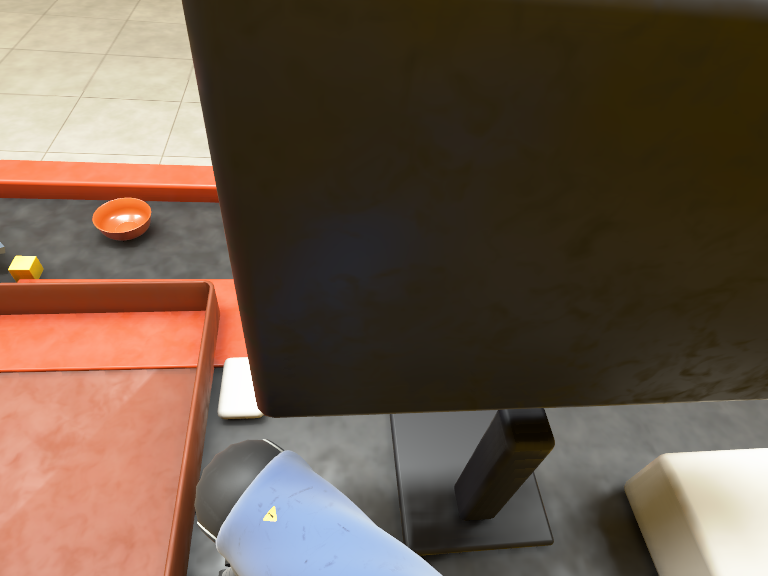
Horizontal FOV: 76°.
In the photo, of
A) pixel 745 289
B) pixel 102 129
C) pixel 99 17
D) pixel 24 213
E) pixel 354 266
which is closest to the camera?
pixel 354 266

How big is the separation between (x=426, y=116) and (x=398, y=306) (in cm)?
15.0

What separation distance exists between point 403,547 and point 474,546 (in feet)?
1.599

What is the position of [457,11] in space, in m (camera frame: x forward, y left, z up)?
(0.210, -0.031, 0.118)

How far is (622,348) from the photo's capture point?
432 mm

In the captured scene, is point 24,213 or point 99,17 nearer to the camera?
point 24,213

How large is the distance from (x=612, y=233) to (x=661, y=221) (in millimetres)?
31

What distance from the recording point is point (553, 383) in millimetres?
469

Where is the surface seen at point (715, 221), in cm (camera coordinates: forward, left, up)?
(32.2, -21.6, 4.3)

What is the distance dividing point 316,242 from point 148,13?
4.660m

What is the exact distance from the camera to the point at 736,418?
97.6 cm

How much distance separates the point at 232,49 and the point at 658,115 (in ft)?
0.702

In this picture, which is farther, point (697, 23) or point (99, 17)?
point (99, 17)

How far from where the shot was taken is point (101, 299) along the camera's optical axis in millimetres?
940

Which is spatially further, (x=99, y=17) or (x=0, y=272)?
(x=99, y=17)

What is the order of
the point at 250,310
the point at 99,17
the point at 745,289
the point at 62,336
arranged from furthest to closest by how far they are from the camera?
the point at 99,17
the point at 62,336
the point at 745,289
the point at 250,310

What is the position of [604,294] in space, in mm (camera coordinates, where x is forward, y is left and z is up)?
(371, -165, -5)

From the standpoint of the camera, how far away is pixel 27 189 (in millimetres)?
1160

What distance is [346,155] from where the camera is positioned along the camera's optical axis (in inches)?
10.19

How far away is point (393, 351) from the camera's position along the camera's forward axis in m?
0.403

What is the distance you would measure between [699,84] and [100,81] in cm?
380.0

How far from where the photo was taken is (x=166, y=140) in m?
2.871

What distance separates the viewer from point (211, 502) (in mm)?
389
